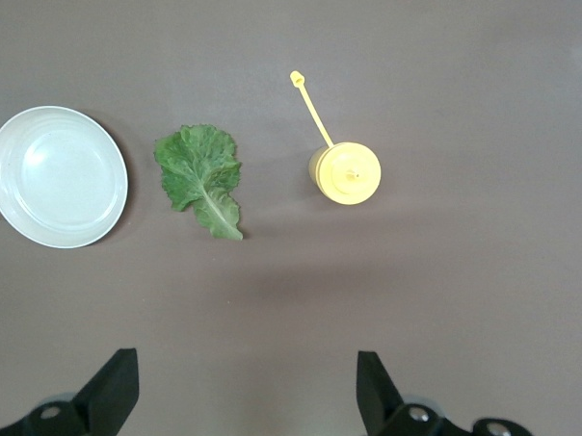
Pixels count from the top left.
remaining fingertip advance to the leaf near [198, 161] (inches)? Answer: around 14.6in
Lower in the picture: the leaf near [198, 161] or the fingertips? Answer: the fingertips
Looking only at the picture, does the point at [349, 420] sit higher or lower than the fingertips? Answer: lower
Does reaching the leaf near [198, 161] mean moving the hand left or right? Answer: left
